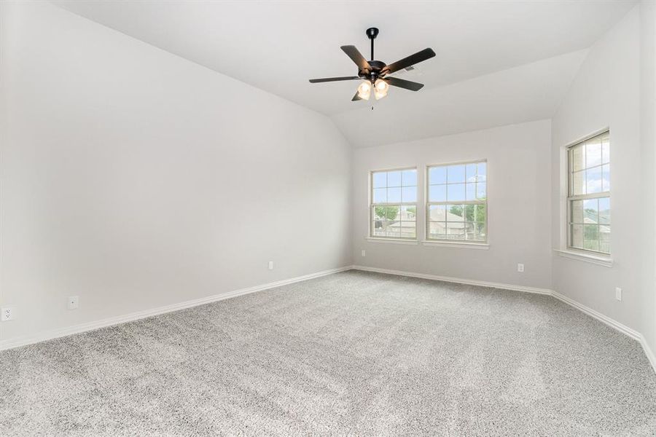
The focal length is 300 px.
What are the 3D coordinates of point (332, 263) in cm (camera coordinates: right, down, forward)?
(9, 88, 598)

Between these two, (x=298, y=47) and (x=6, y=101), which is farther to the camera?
(x=298, y=47)

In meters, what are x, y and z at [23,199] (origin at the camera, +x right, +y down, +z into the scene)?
(-2.61, -0.16, 2.60)

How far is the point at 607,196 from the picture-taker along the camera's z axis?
3.25 m

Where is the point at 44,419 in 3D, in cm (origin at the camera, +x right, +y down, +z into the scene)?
(-154, 109, 165)

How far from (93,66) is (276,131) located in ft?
7.88

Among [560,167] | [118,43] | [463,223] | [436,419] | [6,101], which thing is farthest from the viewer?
[463,223]

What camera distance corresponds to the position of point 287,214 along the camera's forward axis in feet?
16.6

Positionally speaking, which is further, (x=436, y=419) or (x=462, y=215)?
(x=462, y=215)

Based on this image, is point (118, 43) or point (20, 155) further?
point (118, 43)

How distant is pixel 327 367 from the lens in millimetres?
2236

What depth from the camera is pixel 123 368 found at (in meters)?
2.21

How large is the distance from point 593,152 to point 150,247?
17.2 ft

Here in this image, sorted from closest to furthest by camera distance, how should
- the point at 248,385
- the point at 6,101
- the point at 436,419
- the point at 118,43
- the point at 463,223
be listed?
1. the point at 436,419
2. the point at 248,385
3. the point at 6,101
4. the point at 118,43
5. the point at 463,223

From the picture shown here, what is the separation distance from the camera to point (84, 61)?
2943 mm

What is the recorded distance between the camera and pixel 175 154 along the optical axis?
362 cm

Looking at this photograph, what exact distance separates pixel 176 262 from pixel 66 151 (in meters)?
1.54

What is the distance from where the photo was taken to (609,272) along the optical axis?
3.12m

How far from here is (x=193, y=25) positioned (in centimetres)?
303

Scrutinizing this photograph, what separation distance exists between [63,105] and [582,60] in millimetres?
5487

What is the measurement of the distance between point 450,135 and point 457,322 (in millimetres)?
3342

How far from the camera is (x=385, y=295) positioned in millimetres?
4324

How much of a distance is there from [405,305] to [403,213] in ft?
8.23
